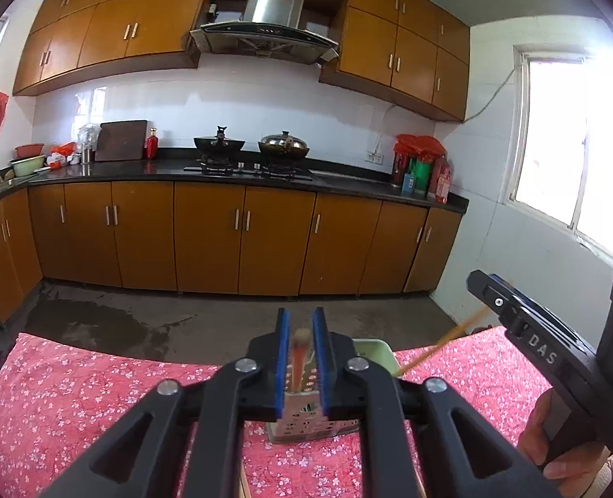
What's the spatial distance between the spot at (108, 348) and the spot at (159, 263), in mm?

588 mm

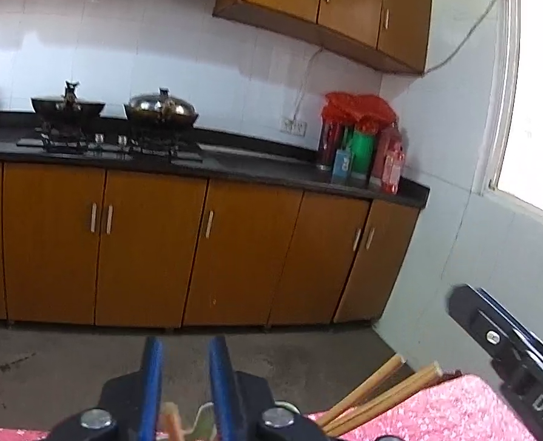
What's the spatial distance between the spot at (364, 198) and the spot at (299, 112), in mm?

683 mm

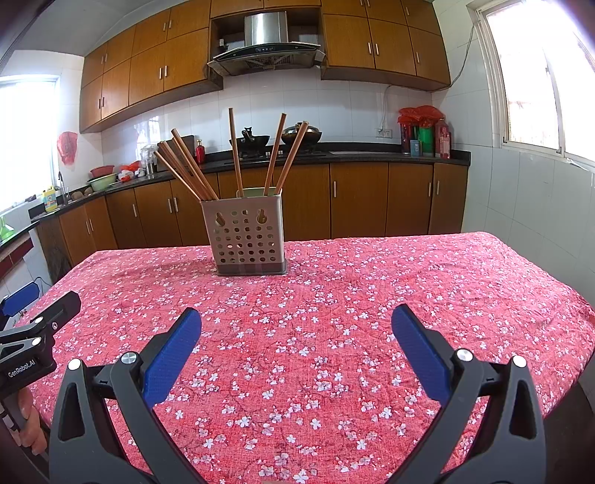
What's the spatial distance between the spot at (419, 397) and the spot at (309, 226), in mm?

1494 mm

